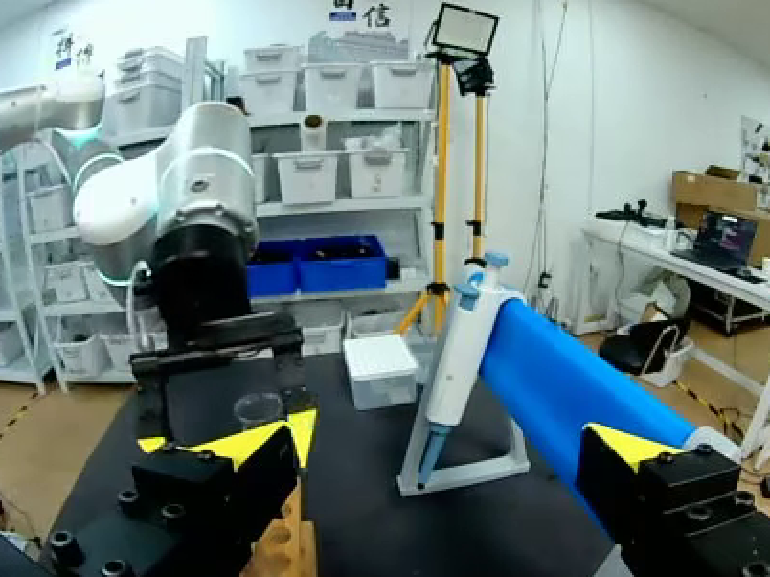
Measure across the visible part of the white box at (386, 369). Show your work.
Actual size ≈ 10.2 cm
Endpoints: (349, 376), (415, 365)
Apparent size = √((415 − 349)² + (376 − 365)²) = 67 px
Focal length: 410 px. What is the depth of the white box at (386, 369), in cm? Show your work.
Depth = focal length × actual size ÷ apparent size = 410 × 10.2 ÷ 67 = 62.4 cm
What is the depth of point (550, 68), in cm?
236.4
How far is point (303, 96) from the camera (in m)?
1.741
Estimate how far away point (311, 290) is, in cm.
181.3
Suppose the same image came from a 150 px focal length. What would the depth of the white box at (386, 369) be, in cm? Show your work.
Depth = focal length × actual size ÷ apparent size = 150 × 10.2 ÷ 67 = 22.8 cm
